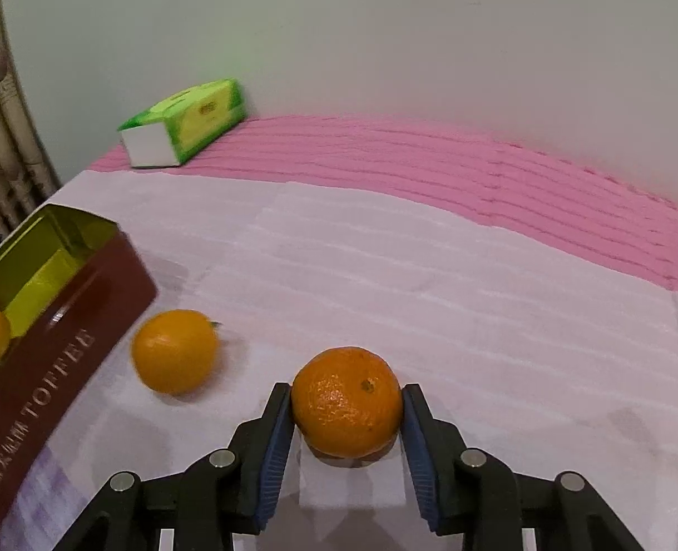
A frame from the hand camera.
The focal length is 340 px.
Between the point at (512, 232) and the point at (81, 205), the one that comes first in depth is the point at (512, 232).
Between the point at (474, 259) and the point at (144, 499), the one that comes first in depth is the point at (144, 499).
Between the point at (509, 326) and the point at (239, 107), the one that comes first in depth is the point at (509, 326).
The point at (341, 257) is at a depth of 7.9 in.
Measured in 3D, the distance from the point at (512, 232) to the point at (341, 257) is 4.5 in.
